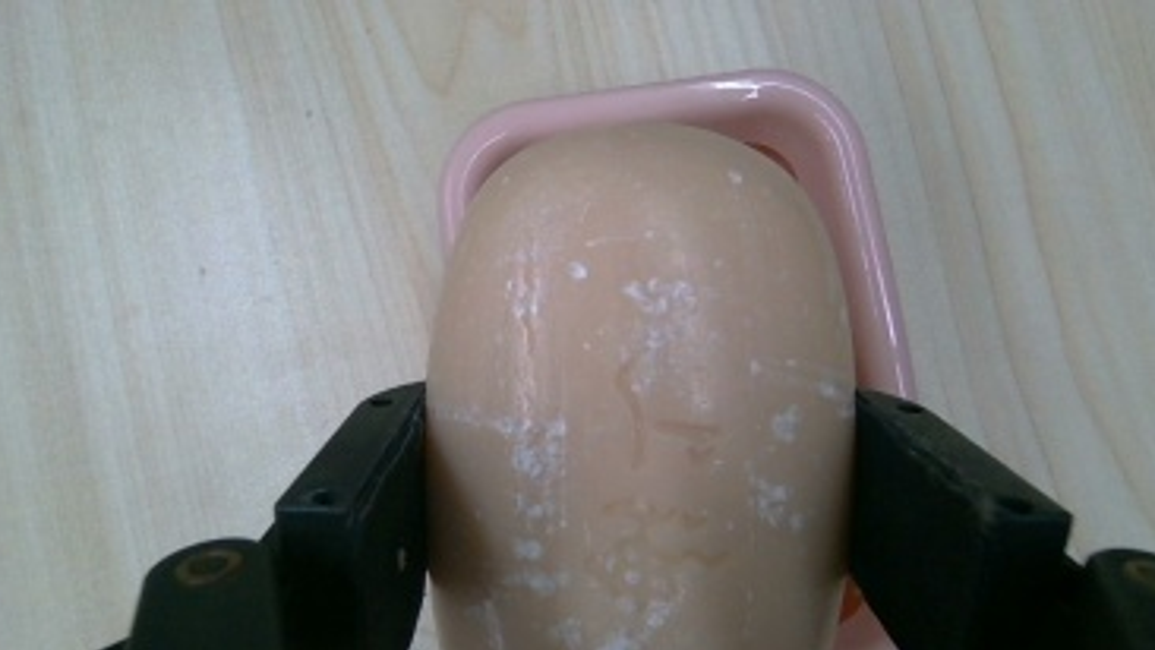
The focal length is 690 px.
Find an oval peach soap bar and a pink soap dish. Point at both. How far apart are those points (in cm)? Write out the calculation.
Oval peach soap bar: pixel (639, 358), depth: about 6.9 cm
Pink soap dish: pixel (771, 108), depth: about 13.5 cm
Gap in the image plane: about 6.1 cm
Depth gap = 13.5 - 6.9 = 6.6 cm
Straight-line distance = sqrt(gap in the image plane^2 + depth gap^2) = sqrt(6.1^2 + 6.6^2) = 9.0 cm
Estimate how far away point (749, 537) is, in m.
0.070
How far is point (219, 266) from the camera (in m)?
0.163
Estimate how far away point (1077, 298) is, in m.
0.166
